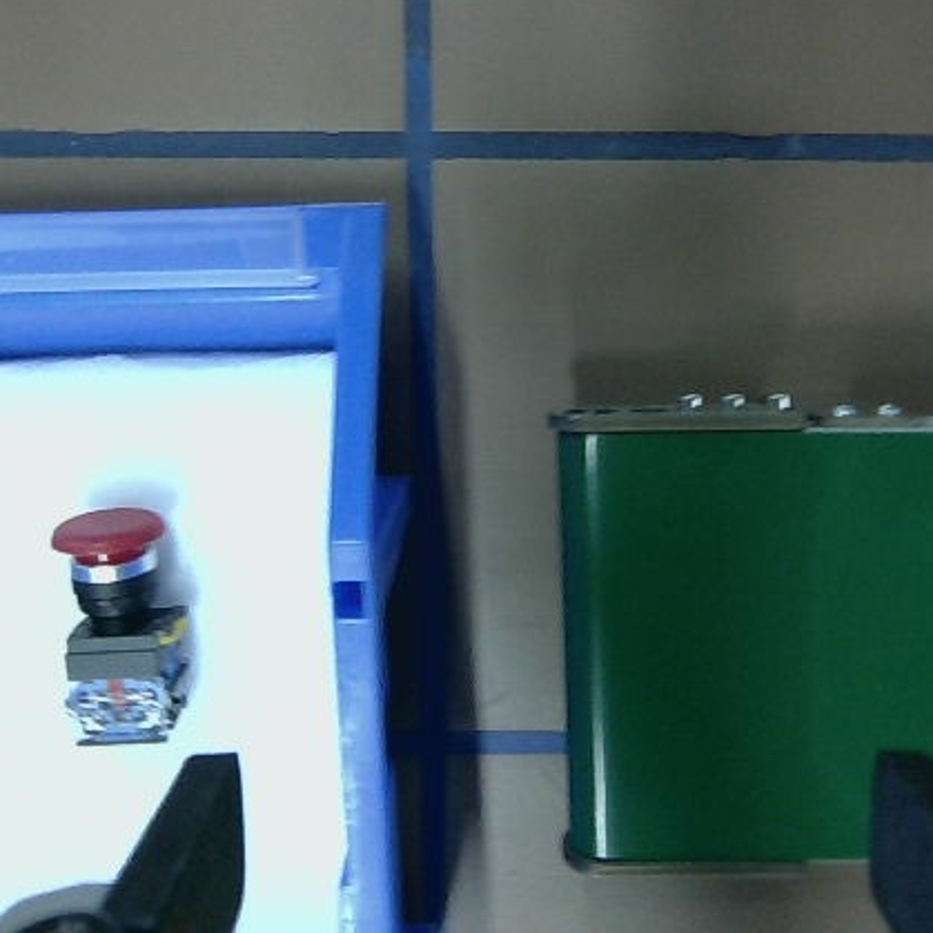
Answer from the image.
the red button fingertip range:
0.233 meters.
